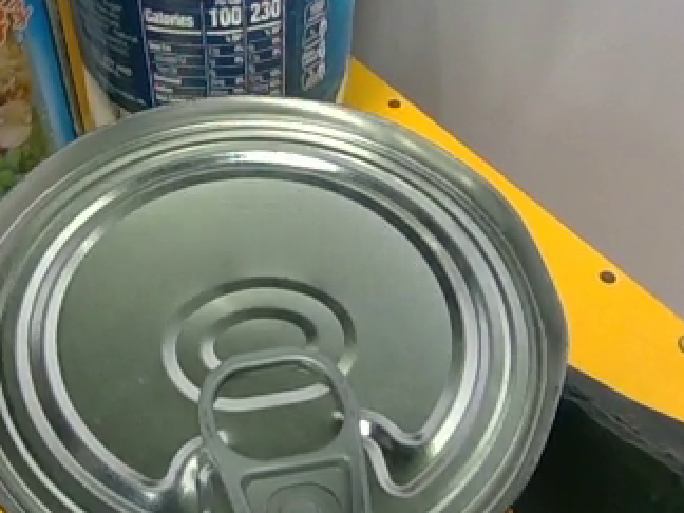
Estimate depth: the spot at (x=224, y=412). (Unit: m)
0.094 meters
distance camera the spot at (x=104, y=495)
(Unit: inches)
3.4 inches
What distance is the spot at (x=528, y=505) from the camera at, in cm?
13.4 centimeters
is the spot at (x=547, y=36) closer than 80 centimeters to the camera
yes
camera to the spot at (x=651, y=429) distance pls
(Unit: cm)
10.3 centimeters
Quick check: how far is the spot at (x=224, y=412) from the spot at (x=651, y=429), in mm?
51 millimeters
